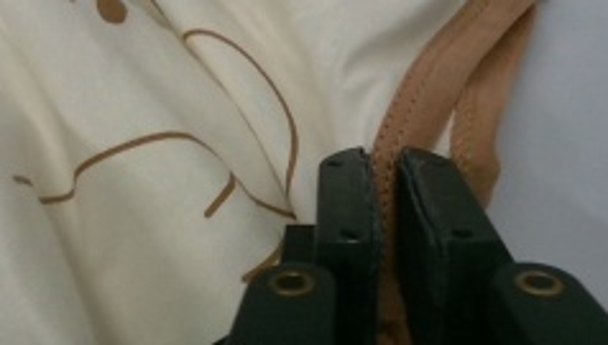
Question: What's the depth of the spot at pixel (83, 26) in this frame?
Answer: Around 0.166 m.

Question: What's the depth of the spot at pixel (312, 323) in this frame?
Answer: Around 0.062 m.

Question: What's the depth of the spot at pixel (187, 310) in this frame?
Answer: Around 0.101 m.

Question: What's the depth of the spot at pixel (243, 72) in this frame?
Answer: Around 0.143 m.

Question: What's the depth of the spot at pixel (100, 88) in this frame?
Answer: Around 0.147 m.

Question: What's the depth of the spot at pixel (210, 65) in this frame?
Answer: Around 0.150 m.

